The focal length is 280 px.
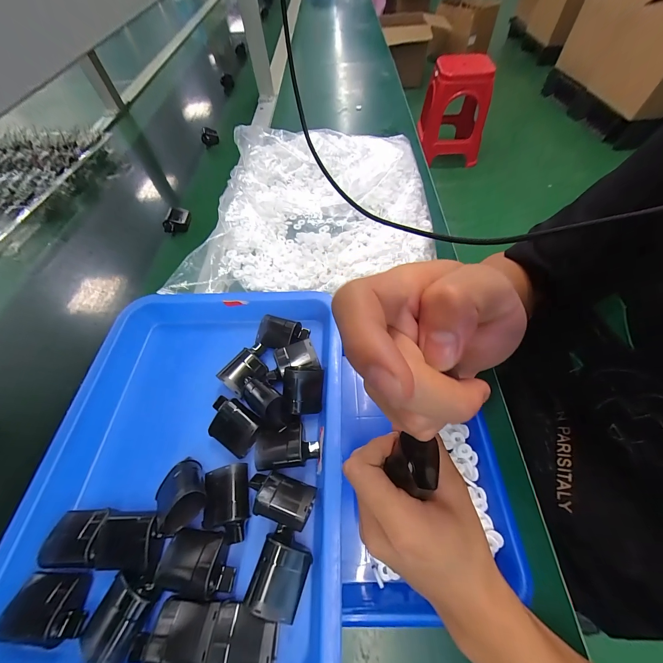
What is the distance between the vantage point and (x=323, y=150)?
0.53 metres

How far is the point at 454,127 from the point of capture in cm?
201.2

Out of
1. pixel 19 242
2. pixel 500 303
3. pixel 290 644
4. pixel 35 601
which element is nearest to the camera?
pixel 500 303

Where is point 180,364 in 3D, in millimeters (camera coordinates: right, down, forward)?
(-185, 41, 343)

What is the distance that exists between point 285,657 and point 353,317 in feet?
0.82

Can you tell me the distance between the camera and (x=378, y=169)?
19.08 inches

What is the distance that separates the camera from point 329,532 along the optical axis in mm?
213

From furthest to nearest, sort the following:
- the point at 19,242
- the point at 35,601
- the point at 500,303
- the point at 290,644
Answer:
the point at 19,242, the point at 35,601, the point at 290,644, the point at 500,303

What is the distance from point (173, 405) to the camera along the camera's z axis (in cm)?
33.4

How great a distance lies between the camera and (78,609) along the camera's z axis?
205mm

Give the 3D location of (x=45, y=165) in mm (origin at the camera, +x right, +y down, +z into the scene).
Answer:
(-626, -364, 612)

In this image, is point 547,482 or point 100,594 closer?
point 100,594

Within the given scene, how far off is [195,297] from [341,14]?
2.21 metres

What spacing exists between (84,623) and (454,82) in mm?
2308

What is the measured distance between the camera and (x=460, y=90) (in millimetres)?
1621

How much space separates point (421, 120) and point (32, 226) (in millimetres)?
2017

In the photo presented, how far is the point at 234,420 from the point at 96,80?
107.3 cm

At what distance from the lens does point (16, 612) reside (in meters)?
0.23

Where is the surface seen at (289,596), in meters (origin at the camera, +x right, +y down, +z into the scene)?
(-0.029, 0.185, 0.195)

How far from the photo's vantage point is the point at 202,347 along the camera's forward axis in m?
0.35

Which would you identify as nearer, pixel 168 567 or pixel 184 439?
pixel 168 567

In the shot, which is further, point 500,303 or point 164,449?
point 164,449

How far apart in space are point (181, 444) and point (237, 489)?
5.27 inches
